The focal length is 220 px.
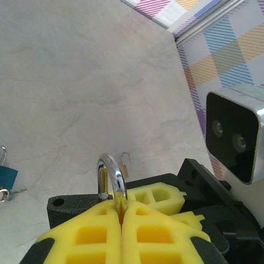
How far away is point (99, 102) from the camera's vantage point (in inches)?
16.43

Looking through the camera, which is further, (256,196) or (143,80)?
(143,80)

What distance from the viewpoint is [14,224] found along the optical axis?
0.250 metres

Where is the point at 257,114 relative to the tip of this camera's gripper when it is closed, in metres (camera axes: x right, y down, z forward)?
(0.058, -0.043, 0.002)

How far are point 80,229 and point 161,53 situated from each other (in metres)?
0.675

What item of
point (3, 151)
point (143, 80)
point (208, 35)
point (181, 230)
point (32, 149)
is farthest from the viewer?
point (208, 35)

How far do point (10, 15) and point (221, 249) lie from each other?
1.364 feet

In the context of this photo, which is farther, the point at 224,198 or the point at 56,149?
the point at 56,149

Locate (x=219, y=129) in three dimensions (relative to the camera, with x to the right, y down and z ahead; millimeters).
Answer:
(49, -2, 125)

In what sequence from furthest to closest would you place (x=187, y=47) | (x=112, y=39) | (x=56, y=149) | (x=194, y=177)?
(x=187, y=47) → (x=112, y=39) → (x=56, y=149) → (x=194, y=177)

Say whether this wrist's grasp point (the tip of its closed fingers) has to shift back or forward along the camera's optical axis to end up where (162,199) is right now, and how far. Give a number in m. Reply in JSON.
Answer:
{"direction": "forward", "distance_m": 0.041}

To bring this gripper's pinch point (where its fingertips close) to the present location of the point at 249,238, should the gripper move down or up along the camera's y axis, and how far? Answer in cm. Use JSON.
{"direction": "down", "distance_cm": 1.7}

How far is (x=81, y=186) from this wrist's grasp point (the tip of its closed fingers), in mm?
255

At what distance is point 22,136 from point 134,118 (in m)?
0.246

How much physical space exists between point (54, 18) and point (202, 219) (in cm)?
43.3

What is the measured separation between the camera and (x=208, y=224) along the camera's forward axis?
111mm

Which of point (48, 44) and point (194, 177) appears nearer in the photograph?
point (194, 177)

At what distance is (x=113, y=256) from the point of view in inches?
2.15

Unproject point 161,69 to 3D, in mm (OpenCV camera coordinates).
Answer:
(87, -181, 639)

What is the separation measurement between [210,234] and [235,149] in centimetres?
4.4

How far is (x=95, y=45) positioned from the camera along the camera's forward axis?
1.521 feet

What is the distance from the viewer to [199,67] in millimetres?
805

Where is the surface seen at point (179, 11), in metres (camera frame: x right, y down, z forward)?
(0.160, -0.405, 0.734)

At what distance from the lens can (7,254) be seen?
0.236 meters

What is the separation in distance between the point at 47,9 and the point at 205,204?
0.435 m

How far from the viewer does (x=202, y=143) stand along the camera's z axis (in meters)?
0.667

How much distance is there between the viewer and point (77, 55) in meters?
0.417
